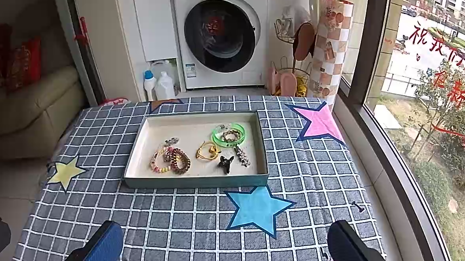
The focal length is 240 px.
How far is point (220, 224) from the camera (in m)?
0.422
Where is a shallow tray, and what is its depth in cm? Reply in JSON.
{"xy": [197, 181], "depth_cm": 46.7}
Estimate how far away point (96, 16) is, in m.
1.038
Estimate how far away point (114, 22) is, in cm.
108.7
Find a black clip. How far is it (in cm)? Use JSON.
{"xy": [225, 163], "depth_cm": 50.1}
